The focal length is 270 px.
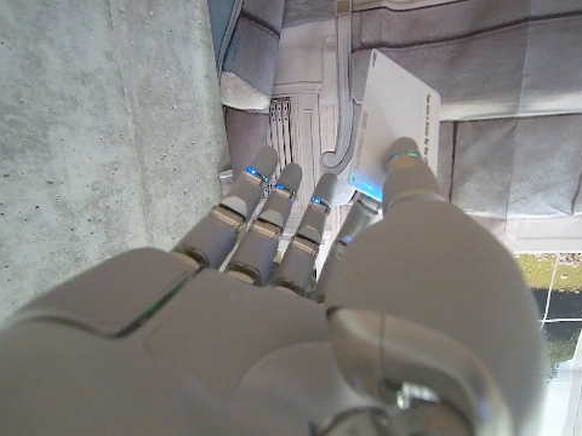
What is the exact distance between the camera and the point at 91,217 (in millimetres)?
404

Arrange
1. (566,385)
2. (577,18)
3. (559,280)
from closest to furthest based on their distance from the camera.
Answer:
1. (577,18)
2. (559,280)
3. (566,385)

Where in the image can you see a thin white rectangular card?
(391,121)

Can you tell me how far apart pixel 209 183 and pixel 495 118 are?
1.850ft

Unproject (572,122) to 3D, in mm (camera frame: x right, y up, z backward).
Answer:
(426, 134, -352)

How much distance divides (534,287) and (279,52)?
61.5 centimetres

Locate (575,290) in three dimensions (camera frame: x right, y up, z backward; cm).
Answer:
(51.7, -12.1, -41.4)

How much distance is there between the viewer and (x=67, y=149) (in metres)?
0.371

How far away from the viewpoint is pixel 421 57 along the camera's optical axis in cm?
45.0

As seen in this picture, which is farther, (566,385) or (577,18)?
(566,385)

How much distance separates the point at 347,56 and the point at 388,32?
7.8 cm

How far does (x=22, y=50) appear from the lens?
1.070 feet

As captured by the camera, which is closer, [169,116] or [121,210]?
[121,210]

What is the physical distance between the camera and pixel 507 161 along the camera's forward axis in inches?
15.61

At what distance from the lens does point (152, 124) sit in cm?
47.9

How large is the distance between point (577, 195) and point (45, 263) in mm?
752

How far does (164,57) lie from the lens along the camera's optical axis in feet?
1.601

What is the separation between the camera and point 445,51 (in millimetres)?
433
